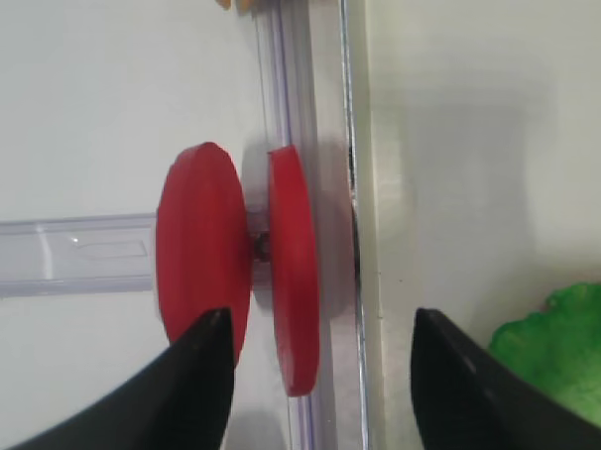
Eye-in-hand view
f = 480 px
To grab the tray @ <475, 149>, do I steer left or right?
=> Right
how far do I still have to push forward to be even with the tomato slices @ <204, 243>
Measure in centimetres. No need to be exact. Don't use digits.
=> Three centimetres
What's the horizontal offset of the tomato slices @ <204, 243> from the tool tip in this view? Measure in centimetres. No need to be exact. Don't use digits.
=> Four centimetres to the left
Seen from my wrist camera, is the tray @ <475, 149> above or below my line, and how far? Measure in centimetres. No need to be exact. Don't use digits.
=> Two centimetres up
